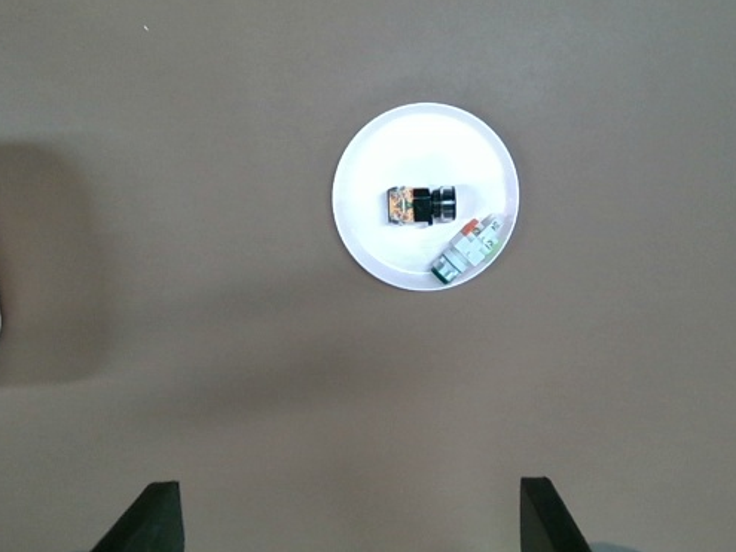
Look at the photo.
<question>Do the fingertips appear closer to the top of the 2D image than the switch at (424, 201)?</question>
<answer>No.</answer>
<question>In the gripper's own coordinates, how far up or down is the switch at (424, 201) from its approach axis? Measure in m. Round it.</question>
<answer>In the gripper's own frame, the vertical correction needed to align with the switch at (424, 201) is 0.09 metres up.</answer>
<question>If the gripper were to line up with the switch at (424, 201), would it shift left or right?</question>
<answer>The switch at (424, 201) lies to the gripper's right.</answer>
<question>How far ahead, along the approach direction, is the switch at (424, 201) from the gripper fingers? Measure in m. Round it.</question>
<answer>In the pointing direction, the distance still to close between the jaws and the switch at (424, 201) is 0.41 metres.</answer>
